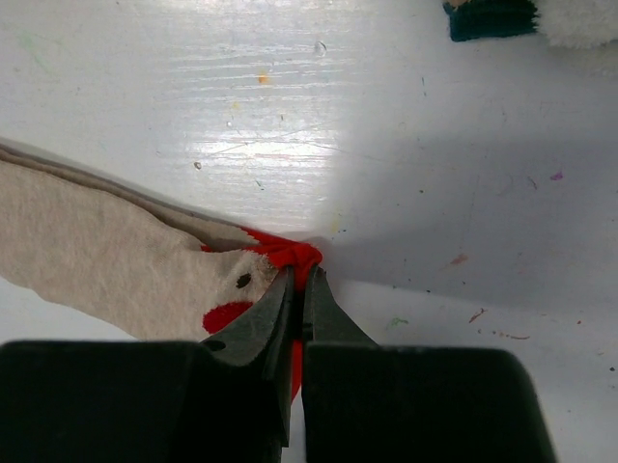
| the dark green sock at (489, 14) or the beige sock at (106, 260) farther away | The beige sock |
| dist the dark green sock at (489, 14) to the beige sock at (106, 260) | 7.0 in |
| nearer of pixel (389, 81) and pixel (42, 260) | Pixel (389, 81) |
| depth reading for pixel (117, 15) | 4.9 in |
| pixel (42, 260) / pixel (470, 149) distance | 8.0 in |
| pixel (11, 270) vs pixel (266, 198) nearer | Pixel (266, 198) |
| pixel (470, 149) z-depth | 4.6 in |
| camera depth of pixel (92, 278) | 7.3 in |
